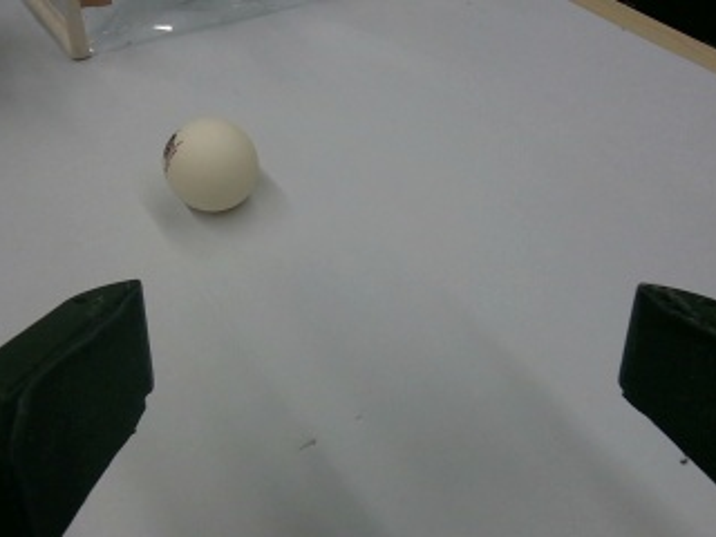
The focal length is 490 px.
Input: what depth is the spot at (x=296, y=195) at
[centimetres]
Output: 22.9
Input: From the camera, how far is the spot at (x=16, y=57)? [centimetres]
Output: 27.4
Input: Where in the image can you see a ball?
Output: (x=211, y=164)
